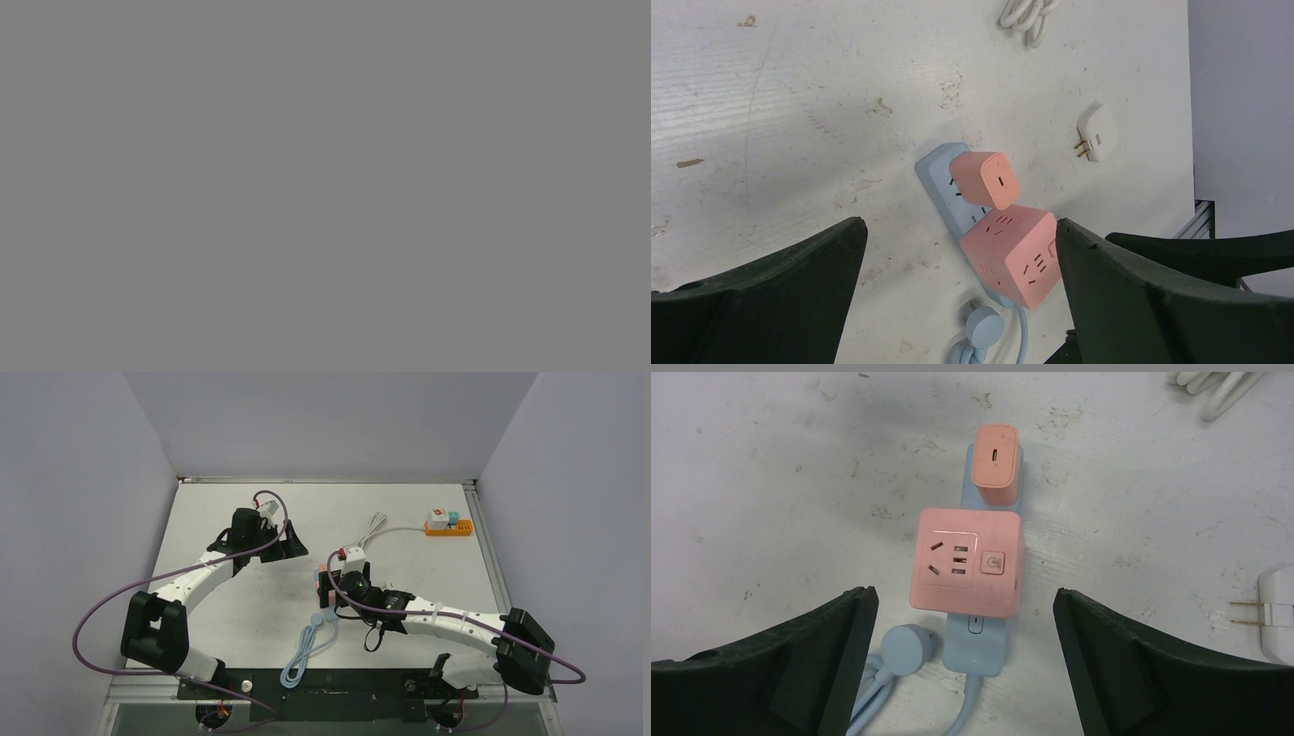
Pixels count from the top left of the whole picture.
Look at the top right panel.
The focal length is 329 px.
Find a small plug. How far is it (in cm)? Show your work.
Position in the image: (983, 178)
Opposite edges: (973, 151), (996, 209)
Apparent size = √((996 − 973)² + (209 − 151)²) = 62 px
Real size ≈ 4.7 cm
Distance = focal length × real size / apparent size = 329 × 4.7 / 62 = 24.9 cm
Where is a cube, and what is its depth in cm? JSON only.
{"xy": [1011, 254], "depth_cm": 23.8}
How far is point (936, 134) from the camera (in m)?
0.289
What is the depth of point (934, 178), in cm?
26.4
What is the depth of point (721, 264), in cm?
20.6
